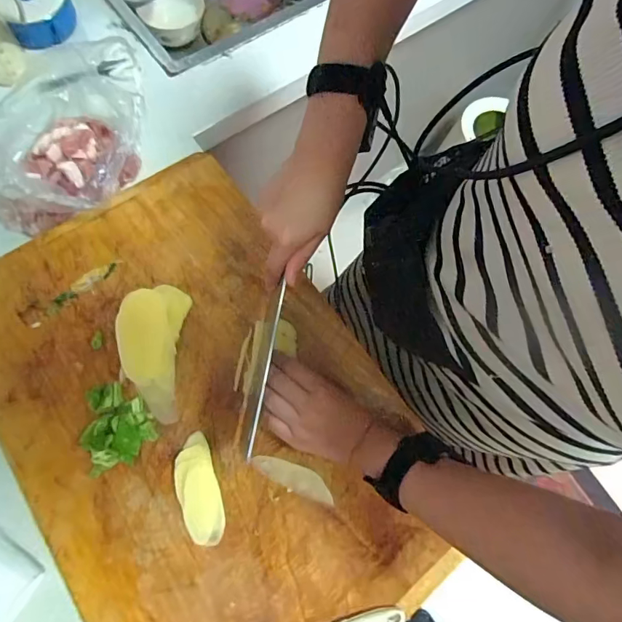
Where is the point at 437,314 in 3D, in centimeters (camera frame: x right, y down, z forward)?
(11.3, 0.1, 39.1)

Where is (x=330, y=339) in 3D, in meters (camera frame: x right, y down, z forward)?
(0.021, 0.030, 0.496)

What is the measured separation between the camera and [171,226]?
518mm

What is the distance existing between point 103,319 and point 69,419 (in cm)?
10.9

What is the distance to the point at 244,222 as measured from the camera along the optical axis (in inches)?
20.89

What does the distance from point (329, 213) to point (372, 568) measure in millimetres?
344

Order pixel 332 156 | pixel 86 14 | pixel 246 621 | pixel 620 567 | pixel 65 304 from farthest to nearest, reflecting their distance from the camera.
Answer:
1. pixel 86 14
2. pixel 65 304
3. pixel 246 621
4. pixel 332 156
5. pixel 620 567

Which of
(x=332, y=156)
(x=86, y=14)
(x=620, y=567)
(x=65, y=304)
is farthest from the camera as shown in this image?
(x=86, y=14)

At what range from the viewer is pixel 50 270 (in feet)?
1.591

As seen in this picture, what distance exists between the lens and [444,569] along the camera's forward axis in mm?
453

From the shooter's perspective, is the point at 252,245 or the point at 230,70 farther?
the point at 230,70

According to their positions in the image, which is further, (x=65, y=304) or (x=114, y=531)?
(x=65, y=304)

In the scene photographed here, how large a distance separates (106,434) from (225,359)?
141 mm

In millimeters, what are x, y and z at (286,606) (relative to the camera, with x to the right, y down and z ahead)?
(-25, 276, 429)

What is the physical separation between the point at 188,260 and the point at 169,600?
0.344m

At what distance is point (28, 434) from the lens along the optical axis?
17.42 inches

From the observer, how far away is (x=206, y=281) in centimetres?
50.3

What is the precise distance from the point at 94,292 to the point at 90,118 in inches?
9.73

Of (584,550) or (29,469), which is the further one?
(29,469)

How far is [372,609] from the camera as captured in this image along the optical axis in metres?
0.432

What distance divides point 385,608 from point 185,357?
0.312 meters

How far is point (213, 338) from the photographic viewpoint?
0.485 metres

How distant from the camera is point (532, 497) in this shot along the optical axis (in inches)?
11.45
